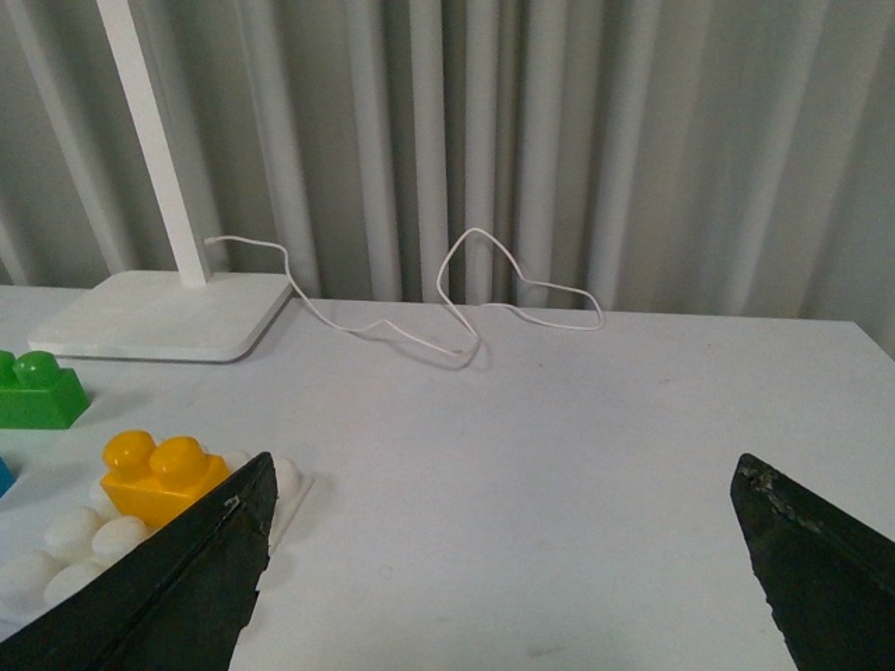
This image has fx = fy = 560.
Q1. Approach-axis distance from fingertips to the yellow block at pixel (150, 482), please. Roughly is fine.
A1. 0.14 m

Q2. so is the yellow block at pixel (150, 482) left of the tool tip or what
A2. yes

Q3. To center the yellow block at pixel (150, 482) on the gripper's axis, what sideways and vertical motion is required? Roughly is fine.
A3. left 0.17 m, then down 0.15 m

